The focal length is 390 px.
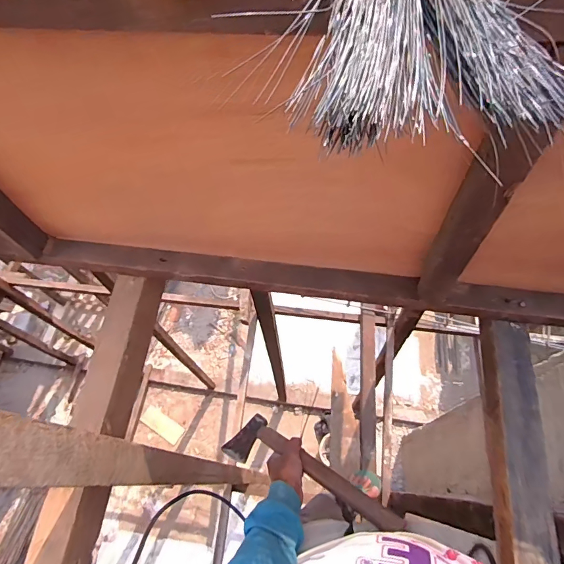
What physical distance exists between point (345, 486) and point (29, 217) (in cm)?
66.4

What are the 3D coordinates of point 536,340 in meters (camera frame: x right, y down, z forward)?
(1.041, 0.240, 1.595)

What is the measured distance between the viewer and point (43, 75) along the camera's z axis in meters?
0.355

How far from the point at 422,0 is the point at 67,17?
0.784 feet

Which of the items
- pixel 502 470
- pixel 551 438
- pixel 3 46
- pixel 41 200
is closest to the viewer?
pixel 3 46

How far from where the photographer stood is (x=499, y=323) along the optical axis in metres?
0.552

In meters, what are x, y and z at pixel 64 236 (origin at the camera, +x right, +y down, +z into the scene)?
(-0.345, -0.072, 0.620)

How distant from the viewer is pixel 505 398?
0.516 m

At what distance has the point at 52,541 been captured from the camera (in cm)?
46.8

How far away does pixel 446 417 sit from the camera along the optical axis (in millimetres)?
2338

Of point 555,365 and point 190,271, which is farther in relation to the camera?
point 555,365

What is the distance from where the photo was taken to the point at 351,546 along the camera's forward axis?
0.327 meters

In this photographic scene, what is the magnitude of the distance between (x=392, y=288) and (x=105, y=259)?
44.2 centimetres

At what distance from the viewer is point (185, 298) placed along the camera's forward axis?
1.812 metres

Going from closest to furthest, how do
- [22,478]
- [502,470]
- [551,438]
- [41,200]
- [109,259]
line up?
[22,478], [502,470], [41,200], [109,259], [551,438]

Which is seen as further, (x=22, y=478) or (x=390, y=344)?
(x=390, y=344)

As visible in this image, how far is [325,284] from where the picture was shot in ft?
1.900

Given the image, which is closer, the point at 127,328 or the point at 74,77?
the point at 74,77

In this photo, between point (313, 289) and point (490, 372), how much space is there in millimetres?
278

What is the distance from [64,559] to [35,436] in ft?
0.886

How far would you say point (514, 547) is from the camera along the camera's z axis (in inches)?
17.59

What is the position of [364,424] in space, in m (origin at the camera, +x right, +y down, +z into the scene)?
(0.313, 0.543, 1.483)

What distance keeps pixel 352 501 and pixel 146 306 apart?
0.472 metres
